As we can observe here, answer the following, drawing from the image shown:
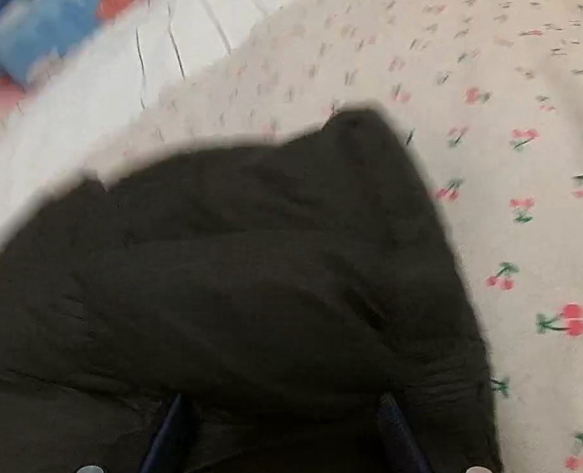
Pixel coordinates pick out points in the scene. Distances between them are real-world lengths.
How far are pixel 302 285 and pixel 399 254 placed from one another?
0.03 meters

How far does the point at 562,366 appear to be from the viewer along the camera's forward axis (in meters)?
0.10

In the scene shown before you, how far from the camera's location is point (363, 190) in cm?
14.9

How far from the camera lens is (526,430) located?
0.326 ft

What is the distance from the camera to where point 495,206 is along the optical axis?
0.15 meters

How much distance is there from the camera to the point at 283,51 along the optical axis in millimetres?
327

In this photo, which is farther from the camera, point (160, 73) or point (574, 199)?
point (160, 73)

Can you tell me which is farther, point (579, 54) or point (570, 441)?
point (579, 54)

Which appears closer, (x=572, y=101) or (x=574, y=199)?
(x=574, y=199)

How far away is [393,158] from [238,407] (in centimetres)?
11.1

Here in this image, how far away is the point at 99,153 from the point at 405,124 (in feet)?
1.04

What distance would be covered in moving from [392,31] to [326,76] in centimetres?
7.3

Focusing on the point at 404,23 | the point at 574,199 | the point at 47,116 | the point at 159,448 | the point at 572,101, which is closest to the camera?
the point at 159,448

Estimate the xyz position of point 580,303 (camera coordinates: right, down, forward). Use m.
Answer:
(0.104, 0.020, 0.114)

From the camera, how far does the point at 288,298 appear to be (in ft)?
0.38

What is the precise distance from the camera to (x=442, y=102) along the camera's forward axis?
0.21m

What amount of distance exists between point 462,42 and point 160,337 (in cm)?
27.1

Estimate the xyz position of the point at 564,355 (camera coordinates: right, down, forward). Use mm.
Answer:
(93, 36, 106)

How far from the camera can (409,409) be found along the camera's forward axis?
96 millimetres

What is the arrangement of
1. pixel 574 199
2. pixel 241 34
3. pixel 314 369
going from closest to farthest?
pixel 314 369, pixel 574 199, pixel 241 34

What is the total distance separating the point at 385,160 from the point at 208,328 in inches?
3.79

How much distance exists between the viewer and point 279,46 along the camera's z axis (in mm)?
337

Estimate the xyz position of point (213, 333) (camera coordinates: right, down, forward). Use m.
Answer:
(-0.024, 0.029, 0.116)
